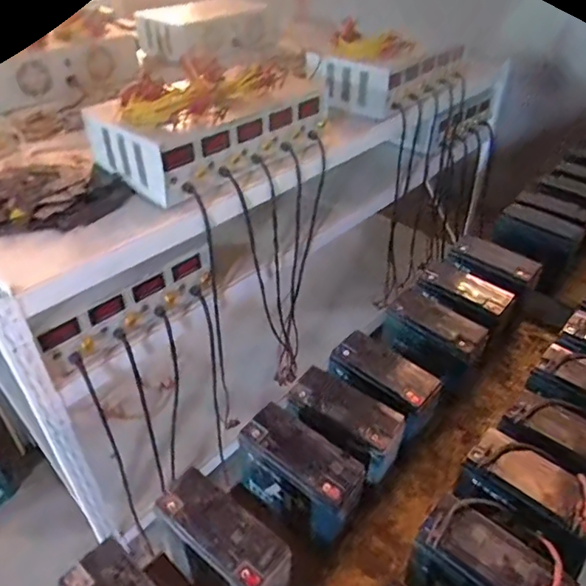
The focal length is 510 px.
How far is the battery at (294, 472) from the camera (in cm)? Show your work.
Opposite edges: (240, 431), (352, 512)
Real size ≈ 20.4 cm
Apparent size = √((352 − 240)² + (512 − 431)²) = 138 px
Depth = focal length × real size ÷ apparent size = 510 × 20.4 ÷ 138 = 75.4 cm
